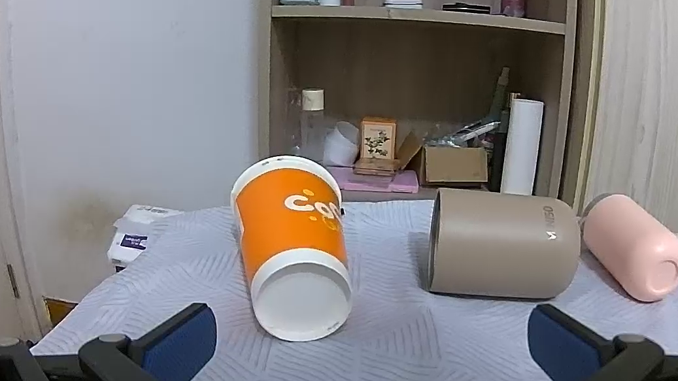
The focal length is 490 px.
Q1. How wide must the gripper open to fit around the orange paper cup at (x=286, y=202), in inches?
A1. 2.6 inches.

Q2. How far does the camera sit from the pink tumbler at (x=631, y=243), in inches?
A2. 13.6 inches.

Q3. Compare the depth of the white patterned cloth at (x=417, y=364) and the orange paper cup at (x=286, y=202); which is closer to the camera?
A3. The white patterned cloth.

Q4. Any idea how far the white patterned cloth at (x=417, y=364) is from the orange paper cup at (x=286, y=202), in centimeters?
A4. 13.7 centimeters.

